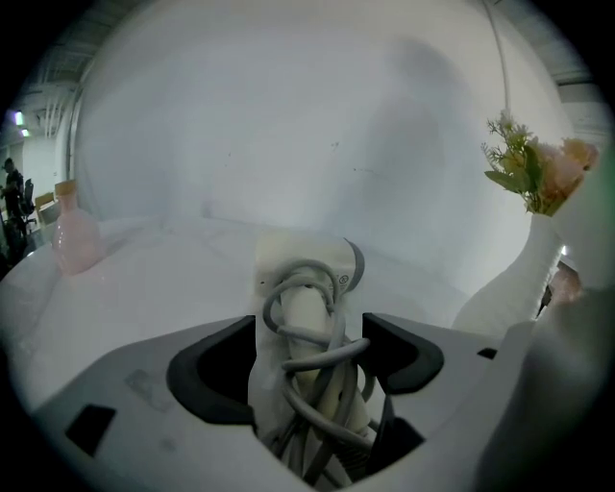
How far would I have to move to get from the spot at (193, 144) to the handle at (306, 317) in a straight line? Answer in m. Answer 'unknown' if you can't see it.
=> 0.470
